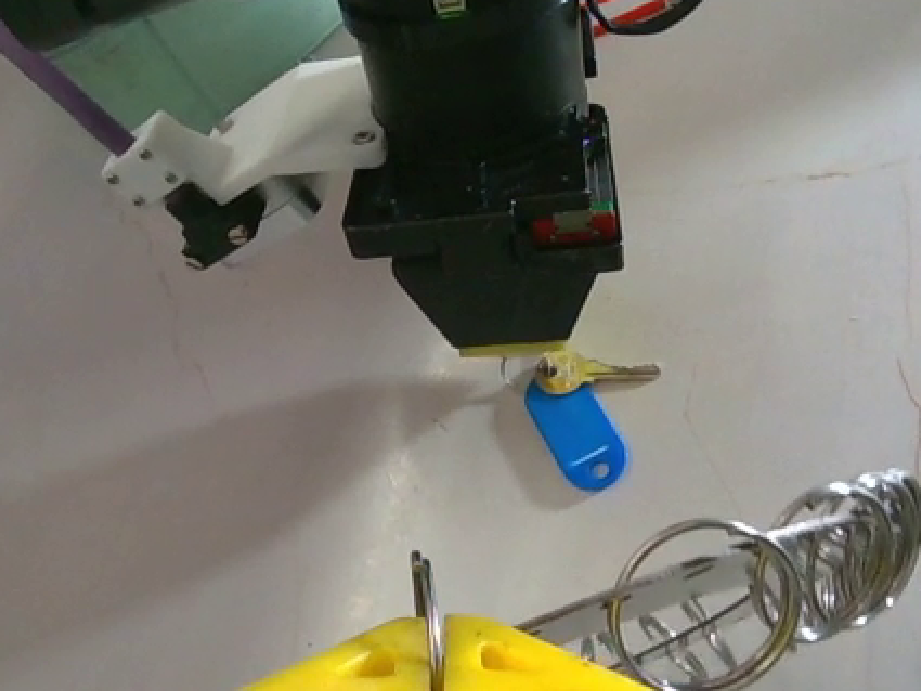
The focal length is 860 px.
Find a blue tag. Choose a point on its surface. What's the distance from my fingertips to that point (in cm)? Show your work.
Where the fingertips would meet: pixel (440, 664), depth ≈ 9.4 cm
Blue tag: pixel (581, 436), depth ≈ 27.8 cm
Ahead = object depth - fingertip depth = 27.8 - 9.4 = 18.4 cm
Right of the fingertips ≈ 4.9 cm
Down from the fingertips ≈ -0.6 cm
Straight-line distance = √(ahead² + right² + down²) = √(18.4² + 4.9² + (-0.6)²) = 19.1 cm
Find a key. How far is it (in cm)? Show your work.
Position in the image: (562, 371)
Edge pixels: (536, 372), (659, 372)
Size in pixels = 659 - 536 = 123 px
Real size ≈ 4.2 cm
Distance = focal length × real size / size in pixels = 860 × 4.2 / 123 = 29.4 cm
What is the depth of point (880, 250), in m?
0.281
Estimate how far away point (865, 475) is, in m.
0.246
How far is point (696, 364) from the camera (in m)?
0.285
